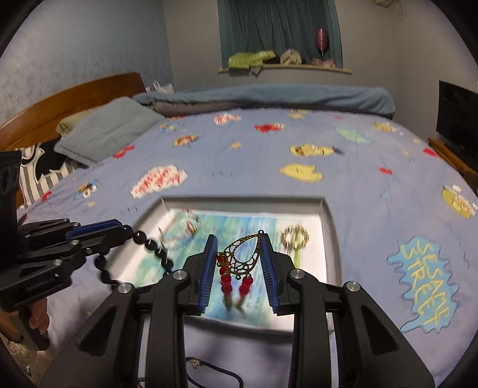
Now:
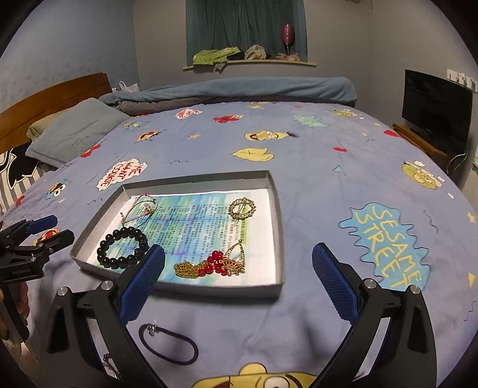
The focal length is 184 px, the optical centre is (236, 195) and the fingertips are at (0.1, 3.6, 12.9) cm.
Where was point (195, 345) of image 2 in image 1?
[241, 382]
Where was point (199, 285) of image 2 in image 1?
[247, 327]
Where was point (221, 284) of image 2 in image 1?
[271, 327]
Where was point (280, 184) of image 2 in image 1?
[334, 212]
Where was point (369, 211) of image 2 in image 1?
[414, 246]
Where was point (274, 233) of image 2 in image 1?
[329, 268]
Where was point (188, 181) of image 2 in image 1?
[236, 200]
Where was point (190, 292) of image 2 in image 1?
[237, 332]
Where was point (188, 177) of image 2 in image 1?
[237, 197]
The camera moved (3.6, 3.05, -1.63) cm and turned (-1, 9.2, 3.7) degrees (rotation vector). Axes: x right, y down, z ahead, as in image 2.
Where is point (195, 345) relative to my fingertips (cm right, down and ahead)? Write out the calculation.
Same point in image 1: (241, 382)
Lens distortion: too large to triangulate
Depth by eye ≈ 12.4 cm
Right of the camera ≈ -3.7 cm
Down from the camera ≈ 13.8 cm
Offset = (right, down, depth) − fingertips = (-3.7, 13.8, 12.4) − (0.1, 3.6, 12.9) = (-3.8, 10.2, -0.5) cm
Is that point where the fingertips would close? no
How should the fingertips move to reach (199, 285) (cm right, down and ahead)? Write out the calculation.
Same point in image 1: (247, 327)
Lens distortion: too large to triangulate
Depth by eye ≈ 14.6 cm
Right of the camera ≈ -3.2 cm
Down from the camera ≈ 7.9 cm
Offset = (right, down, depth) − fingertips = (-3.2, 7.9, 14.6) − (0.1, 3.6, 12.9) = (-3.3, 4.3, 1.7) cm
Is that point where the fingertips would close? no
